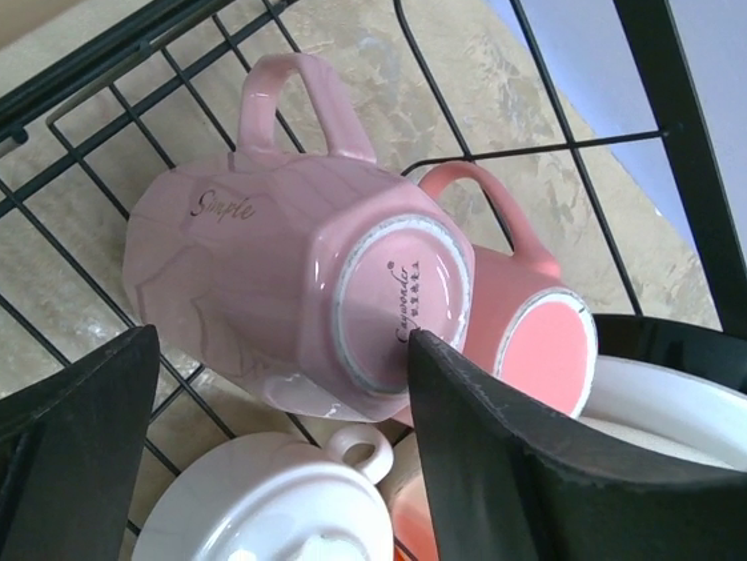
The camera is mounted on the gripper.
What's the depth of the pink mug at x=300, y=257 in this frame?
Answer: 0.137 m
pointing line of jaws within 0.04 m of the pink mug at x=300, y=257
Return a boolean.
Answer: true
